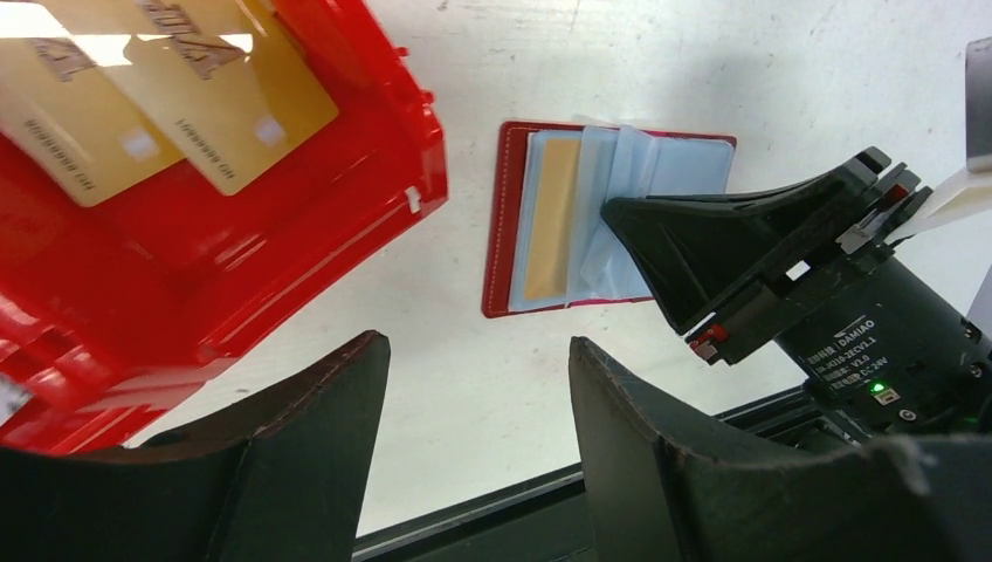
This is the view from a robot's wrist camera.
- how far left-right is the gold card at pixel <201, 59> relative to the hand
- left 95 millimeters
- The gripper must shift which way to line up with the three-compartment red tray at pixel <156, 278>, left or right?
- left
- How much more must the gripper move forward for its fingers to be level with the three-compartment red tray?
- around 41 millimeters
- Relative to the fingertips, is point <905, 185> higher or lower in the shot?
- higher
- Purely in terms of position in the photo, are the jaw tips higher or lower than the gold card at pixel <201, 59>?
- lower
